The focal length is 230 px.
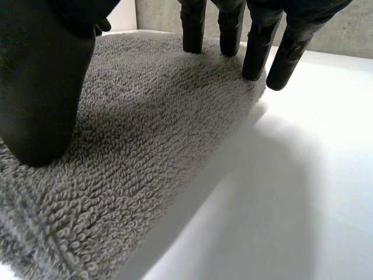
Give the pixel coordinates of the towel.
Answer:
[158, 134]

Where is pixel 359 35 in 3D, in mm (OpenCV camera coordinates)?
(381, -224, 496)

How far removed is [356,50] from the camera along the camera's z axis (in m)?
0.508

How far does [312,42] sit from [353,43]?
0.083m

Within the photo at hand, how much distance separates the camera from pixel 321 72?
405mm

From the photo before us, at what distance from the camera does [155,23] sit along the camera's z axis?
831 mm

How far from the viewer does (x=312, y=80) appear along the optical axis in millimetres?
363

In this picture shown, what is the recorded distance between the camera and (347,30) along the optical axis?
0.505 metres

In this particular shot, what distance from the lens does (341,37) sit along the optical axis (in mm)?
515

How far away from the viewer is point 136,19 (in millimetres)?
868

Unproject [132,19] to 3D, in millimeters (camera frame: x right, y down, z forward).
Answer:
(-191, -445, 853)

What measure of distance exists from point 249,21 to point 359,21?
251 mm

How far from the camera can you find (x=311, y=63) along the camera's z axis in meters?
0.466
